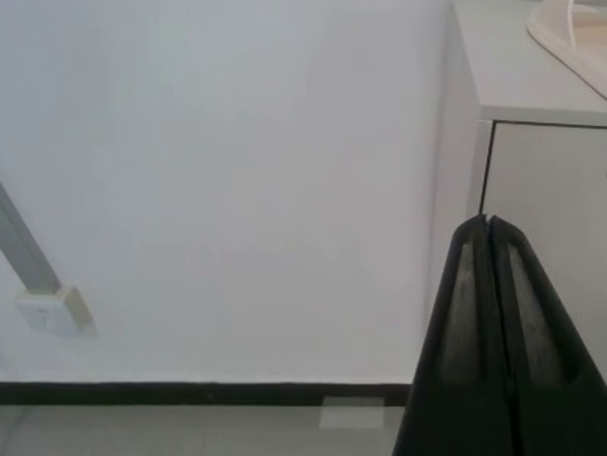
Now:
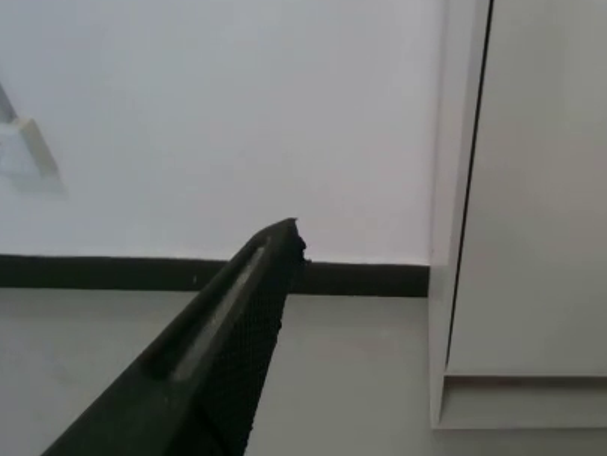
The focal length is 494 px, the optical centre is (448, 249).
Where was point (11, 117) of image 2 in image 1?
[56, 288]
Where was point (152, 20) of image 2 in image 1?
[182, 222]
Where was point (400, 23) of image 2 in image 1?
[398, 225]
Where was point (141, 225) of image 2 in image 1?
[165, 359]
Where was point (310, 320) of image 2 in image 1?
[314, 433]
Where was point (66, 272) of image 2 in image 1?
[97, 393]
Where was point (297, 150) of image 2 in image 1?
[305, 309]
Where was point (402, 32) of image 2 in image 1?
[399, 231]
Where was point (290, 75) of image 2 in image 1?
[300, 259]
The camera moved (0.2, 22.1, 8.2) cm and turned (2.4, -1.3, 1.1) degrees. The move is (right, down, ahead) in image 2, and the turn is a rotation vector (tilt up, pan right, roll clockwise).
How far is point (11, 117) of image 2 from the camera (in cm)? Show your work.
Same point in image 1: (56, 288)
Lens distortion: small
With the camera's turn undone = (56, 288) rotated by (-2.4, 1.3, -1.1) degrees = (73, 315)
Disparity in y = 315 - 117 = 198 px
Pixels from centre = 315 - 249 = 66 px
Depth = (focal length * move down - pixels from centre * move ahead) / disparity = (494 * 22.1 - 66 * 8.2) / 198 = (10917.4 - 541.2) / 198 = 10376.2 / 198 = 52.4 cm
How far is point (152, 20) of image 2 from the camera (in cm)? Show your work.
Same point in image 1: (182, 222)
Lens distortion: small
With the camera's turn undone = (182, 222) rotated by (-2.4, 1.3, -1.1) degrees = (196, 248)
Disparity in y = 248 - 20 = 228 px
Pixels from centre = 248 - 249 = -1 px
Depth = (focal length * move down - pixels from centre * move ahead) / disparity = (494 * 22.1 - (-1) * 8.2) / 228 = (10917.4 - (-8.2)) / 228 = 10925.6 / 228 = 47.9 cm
